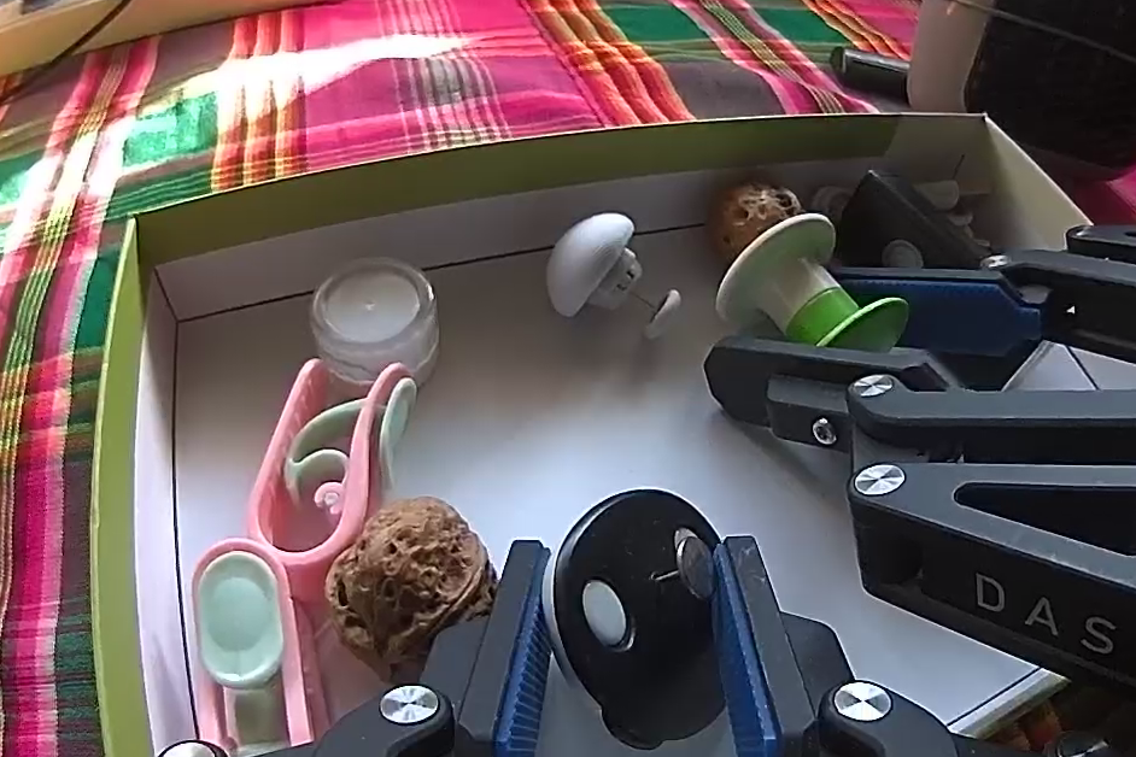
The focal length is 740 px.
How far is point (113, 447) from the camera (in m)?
0.106
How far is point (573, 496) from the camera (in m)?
0.147
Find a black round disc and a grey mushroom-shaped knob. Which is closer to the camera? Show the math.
Black round disc: pixel (643, 615), depth: about 10.8 cm
Grey mushroom-shaped knob: pixel (595, 265), depth: about 15.9 cm
Depths: 10.8 < 15.9
Answer: black round disc
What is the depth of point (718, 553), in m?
0.116
